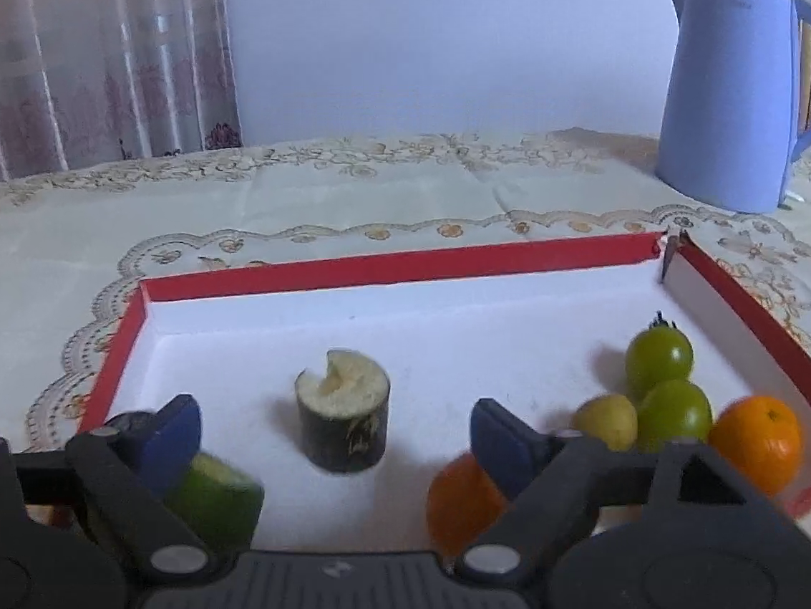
To decrease the gap between the small yellow fruit @ (606, 421) and the cut cucumber chunk by moving only the small yellow fruit @ (606, 421), do I sweep it left or right in the image?

left

Suppose the photo fades out column by column, beginning on the left. Is the small yellow fruit @ (606, 421) gone before the middle of the picture?

no

